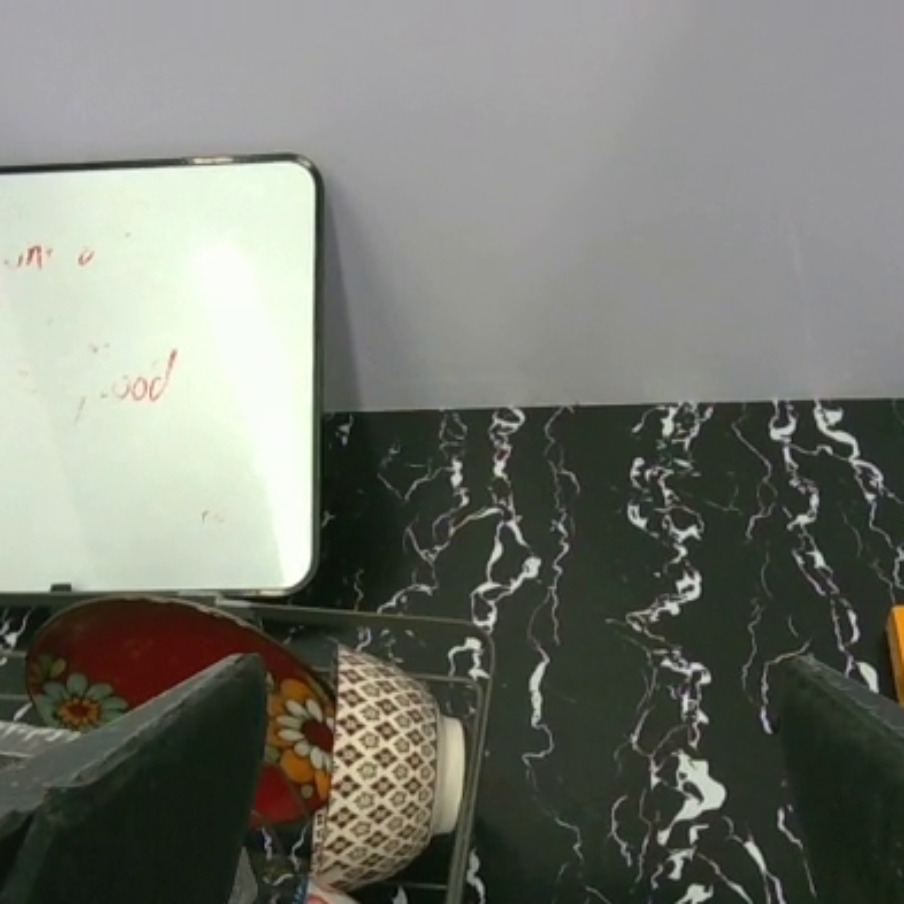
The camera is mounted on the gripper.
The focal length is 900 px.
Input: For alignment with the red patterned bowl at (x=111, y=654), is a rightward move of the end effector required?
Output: No.
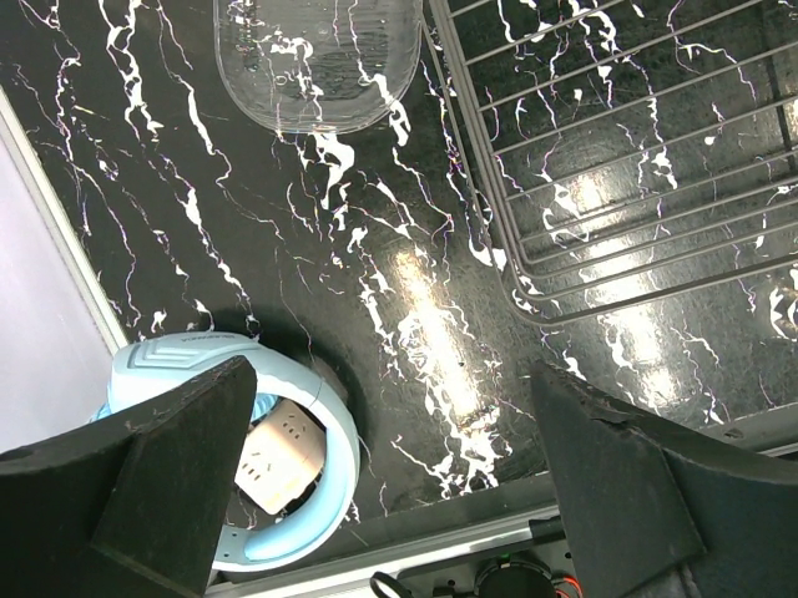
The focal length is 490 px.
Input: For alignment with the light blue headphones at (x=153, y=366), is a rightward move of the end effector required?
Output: No.
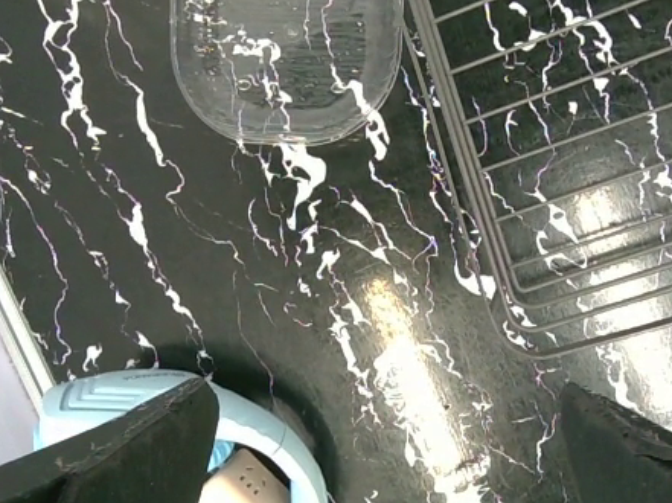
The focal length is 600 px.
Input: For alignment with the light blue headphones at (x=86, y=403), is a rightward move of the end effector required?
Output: No.
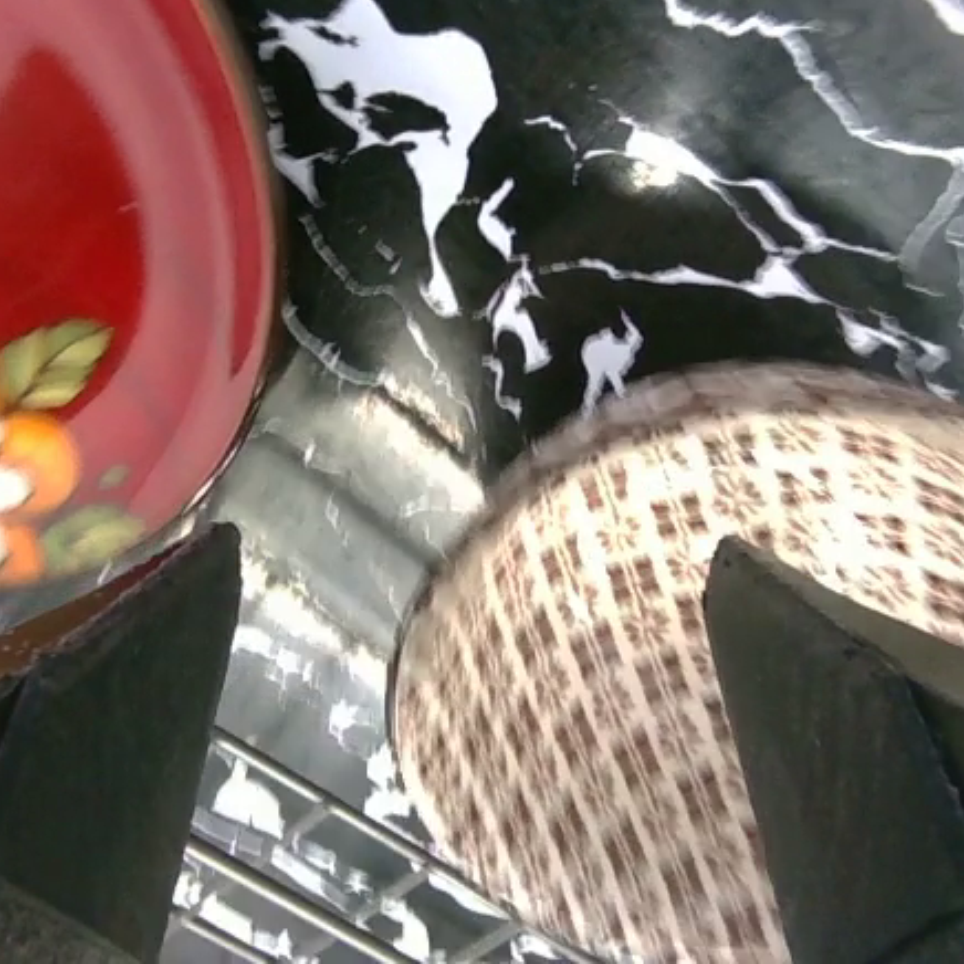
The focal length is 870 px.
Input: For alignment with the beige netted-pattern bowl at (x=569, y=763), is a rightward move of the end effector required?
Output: Yes.
